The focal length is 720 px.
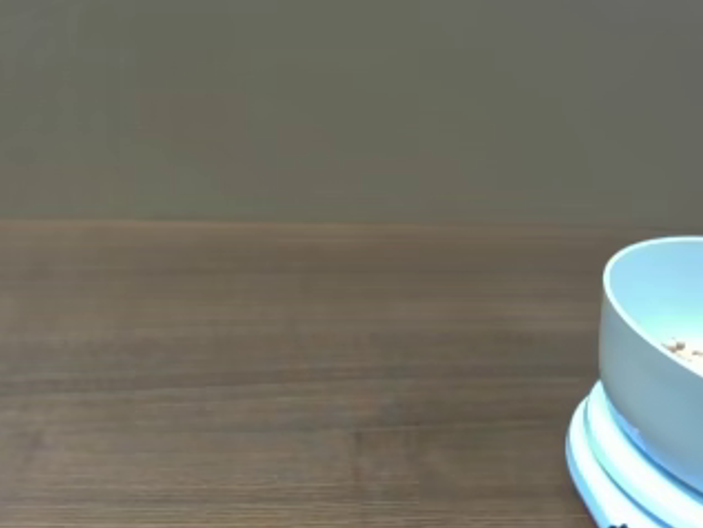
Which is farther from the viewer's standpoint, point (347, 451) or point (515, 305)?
point (515, 305)

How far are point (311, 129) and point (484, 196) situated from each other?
165mm

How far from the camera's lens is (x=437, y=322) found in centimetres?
49.5

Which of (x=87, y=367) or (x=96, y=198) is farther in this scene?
(x=96, y=198)

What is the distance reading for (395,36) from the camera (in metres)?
0.570

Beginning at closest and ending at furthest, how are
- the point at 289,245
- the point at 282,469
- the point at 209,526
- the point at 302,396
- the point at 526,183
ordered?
1. the point at 209,526
2. the point at 282,469
3. the point at 302,396
4. the point at 289,245
5. the point at 526,183

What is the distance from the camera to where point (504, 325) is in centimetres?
50.1

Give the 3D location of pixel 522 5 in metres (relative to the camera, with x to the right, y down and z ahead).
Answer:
(0.128, -0.196, 0.575)

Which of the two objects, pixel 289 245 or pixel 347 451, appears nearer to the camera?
pixel 347 451

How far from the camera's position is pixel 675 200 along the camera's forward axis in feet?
2.225

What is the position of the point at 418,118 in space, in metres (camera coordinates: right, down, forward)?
(0.052, -0.117, 0.604)

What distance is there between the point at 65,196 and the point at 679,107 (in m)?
0.518

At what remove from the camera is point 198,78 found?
0.559m

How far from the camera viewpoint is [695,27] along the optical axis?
0.606 meters

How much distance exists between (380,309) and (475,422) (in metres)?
0.126

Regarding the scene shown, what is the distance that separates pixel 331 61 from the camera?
0.571 metres

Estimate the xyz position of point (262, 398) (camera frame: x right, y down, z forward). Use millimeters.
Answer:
(-50, 75, 398)

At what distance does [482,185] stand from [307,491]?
14.75 inches

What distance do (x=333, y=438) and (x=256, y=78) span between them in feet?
1.023

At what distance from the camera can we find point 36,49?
530 millimetres

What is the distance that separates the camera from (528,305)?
1.730 ft

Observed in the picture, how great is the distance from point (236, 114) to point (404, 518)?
0.362 metres

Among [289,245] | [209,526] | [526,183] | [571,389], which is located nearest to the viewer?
[209,526]
